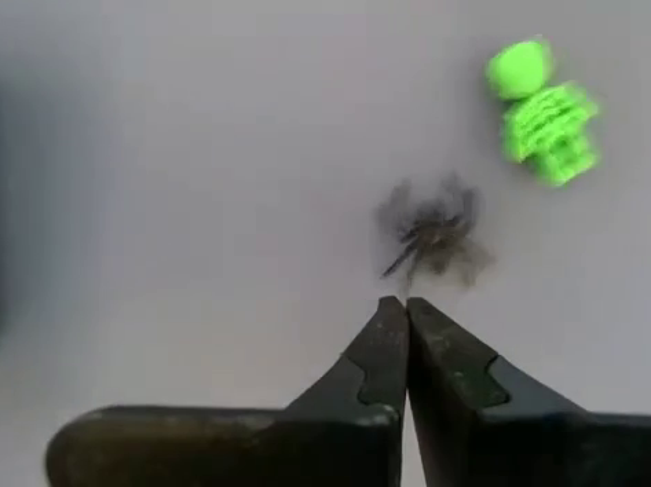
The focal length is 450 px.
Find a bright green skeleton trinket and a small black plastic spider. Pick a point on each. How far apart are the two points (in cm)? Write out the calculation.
Bright green skeleton trinket: at (551, 113), depth: about 10.2 cm
Small black plastic spider: at (431, 226), depth: about 12.1 cm
Difference across the image: about 3.5 cm
Depth difference = 12.1 - 10.2 = 1.9 cm
Total distance = sqrt(difference across the image^2 + depth difference^2) = sqrt(3.5^2 + 1.9^2) = 4.0 cm
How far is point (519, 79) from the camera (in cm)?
9.9
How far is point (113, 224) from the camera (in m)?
0.126
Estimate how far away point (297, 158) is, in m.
0.118
